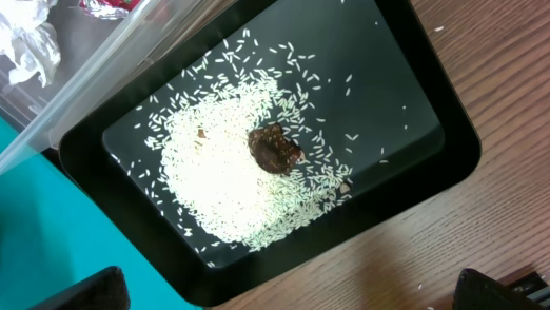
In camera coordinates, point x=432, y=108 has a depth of 10.3 inches.
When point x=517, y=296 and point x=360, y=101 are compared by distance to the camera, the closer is point x=517, y=296.
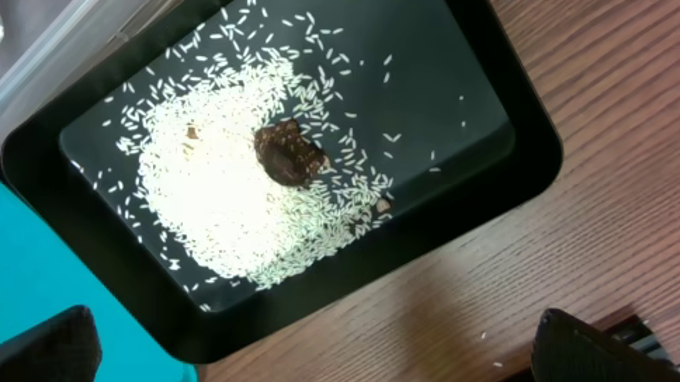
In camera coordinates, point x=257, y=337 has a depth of 11.8 inches.
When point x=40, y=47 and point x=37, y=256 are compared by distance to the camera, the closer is point x=40, y=47.
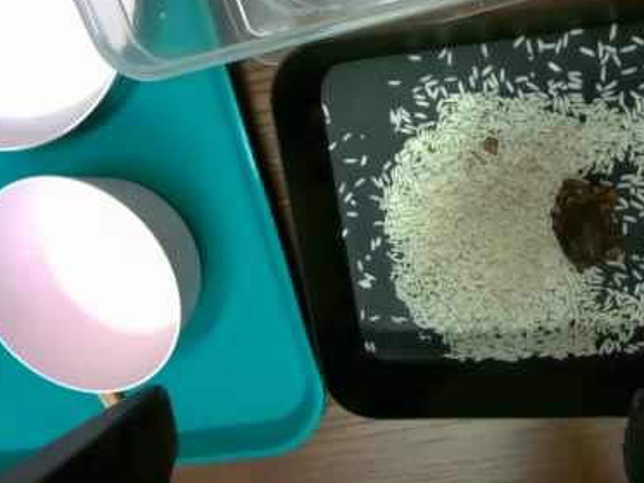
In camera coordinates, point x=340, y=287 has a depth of 12.2 inches.
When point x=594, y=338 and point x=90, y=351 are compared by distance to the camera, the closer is point x=594, y=338.
